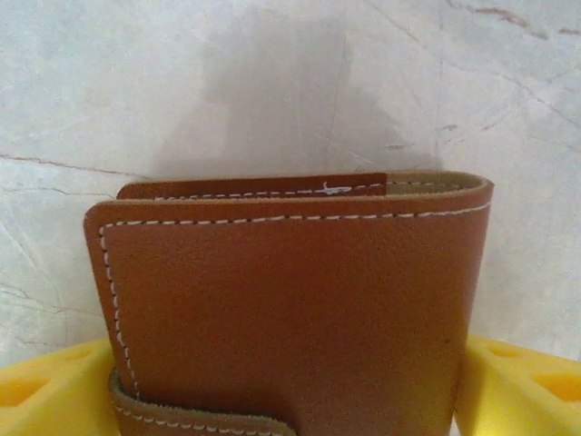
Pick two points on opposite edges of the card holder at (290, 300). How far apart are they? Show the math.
Physical size ≈ 6.6 cm
Edges: (102, 303), (471, 303)
Size in the image = 471 - 102 = 369 px
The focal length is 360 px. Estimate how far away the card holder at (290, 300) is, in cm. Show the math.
Distance = focal length · physical size / size in the image = 360 · 6.6 / 369 = 6.4 cm
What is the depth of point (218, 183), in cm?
7.5
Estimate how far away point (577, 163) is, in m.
0.079
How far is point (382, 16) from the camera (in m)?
0.067
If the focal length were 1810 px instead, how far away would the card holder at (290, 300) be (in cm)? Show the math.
Distance = focal length · physical size / size in the image = 1810 · 6.6 / 369 = 32.4 cm
